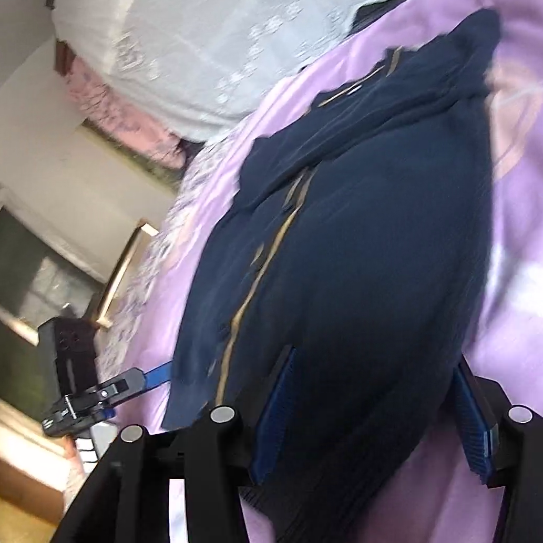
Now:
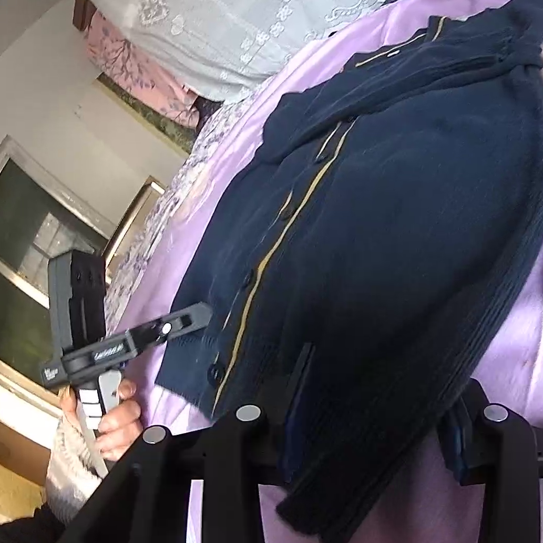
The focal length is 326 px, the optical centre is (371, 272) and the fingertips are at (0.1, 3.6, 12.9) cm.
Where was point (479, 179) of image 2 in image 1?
[416, 231]
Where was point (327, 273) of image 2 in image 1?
[291, 328]
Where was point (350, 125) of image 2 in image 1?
[313, 171]
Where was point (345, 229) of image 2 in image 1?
[303, 284]
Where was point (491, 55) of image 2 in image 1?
[435, 90]
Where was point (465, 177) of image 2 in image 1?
[404, 229]
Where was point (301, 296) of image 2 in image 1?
[272, 348]
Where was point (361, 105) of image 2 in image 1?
[321, 151]
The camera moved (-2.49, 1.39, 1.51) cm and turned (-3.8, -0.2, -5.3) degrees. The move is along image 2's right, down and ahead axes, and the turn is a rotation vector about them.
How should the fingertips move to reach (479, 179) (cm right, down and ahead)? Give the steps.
In image 1: (416, 231)
Lens distortion: too large to triangulate
Depth by eye ≈ 14.2 cm
Right of the camera ≈ 5.0 cm
Down from the camera ≈ -4.4 cm
From the fingertips = (right, down, depth) − fingertips = (5.0, -4.4, 14.2) − (0.1, 3.6, 12.9) = (4.9, -8.0, 1.3) cm
Between the fingers? no
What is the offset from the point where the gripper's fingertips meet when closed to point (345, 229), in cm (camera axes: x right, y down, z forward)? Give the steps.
In image 1: (303, 284)
Lens distortion: small
Without the rotation = (303, 284) rotated by (3.8, 0.2, 5.3) degrees = (304, 256)
Disparity in x = 304 − 345 = -41 px
Pixels from centre = 304 − 371 = -67 px
Depth = (focal length × move right − pixels from centre × move ahead) / disparity = (326 × (-2.49) − (-67) × 1.51) / (-41) = (-811.74 − (-101.17)) / (-41) = -710.57 / (-41) = 17.3 cm
Right of the camera = (x − centre x) × depth / focal length = (345 − 371) × 17.3 / 326 = -1.4 cm
Down from the camera = (y − centre y) × depth / focal length = (229 − 272) × 17.3 / 326 = -2.3 cm
From the fingertips = (right, down, depth) − fingertips = (-1.4, -2.3, 17.3) − (0.1, 3.6, 12.9) = (-1.5, -5.9, 4.4) cm
Between the fingers? no
